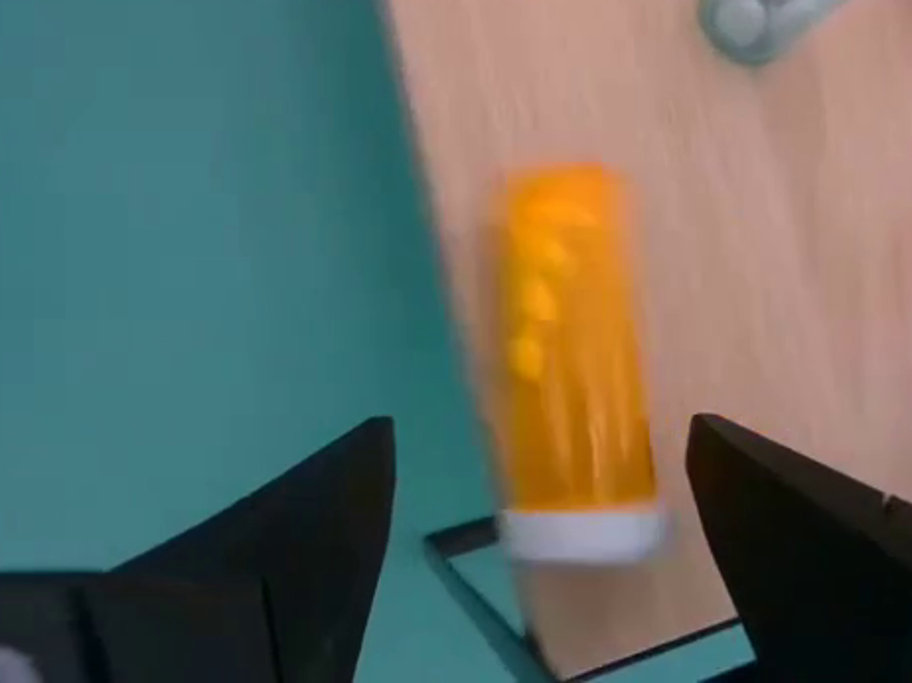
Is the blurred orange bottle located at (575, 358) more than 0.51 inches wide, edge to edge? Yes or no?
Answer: Yes.
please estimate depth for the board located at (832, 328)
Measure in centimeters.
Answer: 13.6 centimeters.
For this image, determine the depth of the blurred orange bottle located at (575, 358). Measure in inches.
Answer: 4.2 inches.
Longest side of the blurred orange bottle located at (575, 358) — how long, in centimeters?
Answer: 7.1 centimeters.
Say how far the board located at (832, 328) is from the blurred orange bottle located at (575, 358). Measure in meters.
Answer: 0.066 meters.
